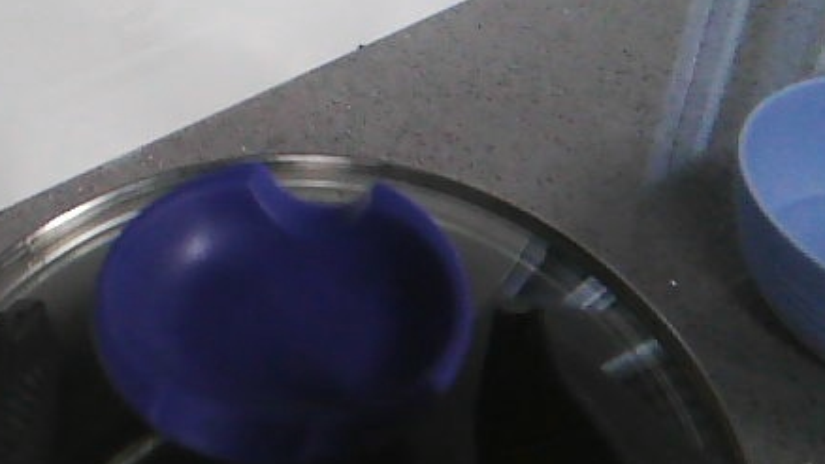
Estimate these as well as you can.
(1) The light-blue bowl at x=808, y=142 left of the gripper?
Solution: No.
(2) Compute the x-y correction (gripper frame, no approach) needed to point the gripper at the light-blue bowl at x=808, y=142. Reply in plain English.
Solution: To line the gripper up with the light-blue bowl at x=808, y=142 in its own frame, it should move 0.236 m right and 0.086 m down.
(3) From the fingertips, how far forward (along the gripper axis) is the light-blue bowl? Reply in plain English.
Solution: The remaining forward travel before the fingers are even with the light-blue bowl is 0.276 m.
